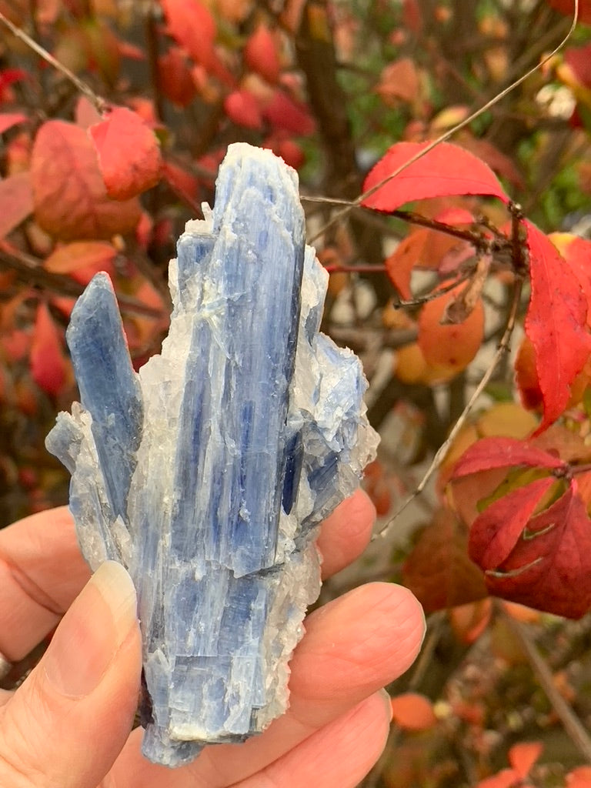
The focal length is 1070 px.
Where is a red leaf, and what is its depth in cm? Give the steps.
Location: (428, 175)
Edges: (365, 181), (492, 172)
Apparent size = sqrt((492 - 365)^2 + (181 - 172)^2) = 127 px
Physical size ≈ 2.9 cm
Depth = focal length * physical size / apparent size = 1070 * 2.9 / 127 = 24.4 cm
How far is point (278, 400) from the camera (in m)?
0.23
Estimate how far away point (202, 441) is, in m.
0.24
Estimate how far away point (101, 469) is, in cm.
24.8
